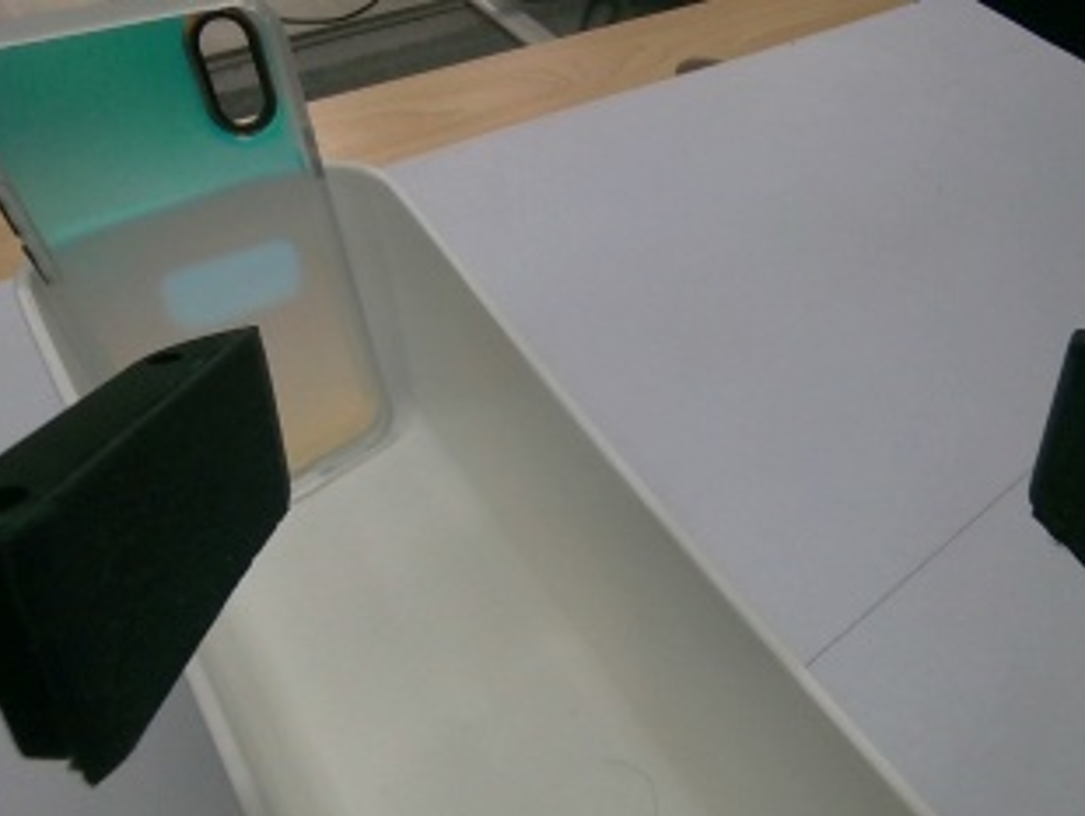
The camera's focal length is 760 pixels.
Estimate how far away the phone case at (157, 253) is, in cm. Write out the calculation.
Physical size ≈ 8.1 cm
Opposite edges: (25, 290), (332, 205)
Apparent size = √((332 - 25)² + (290 - 205)²) = 319 px
Depth = focal length · physical size / apparent size = 760 · 8.1 / 319 = 19.3 cm
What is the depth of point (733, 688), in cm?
17.0
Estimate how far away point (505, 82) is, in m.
0.476
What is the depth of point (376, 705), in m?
0.221
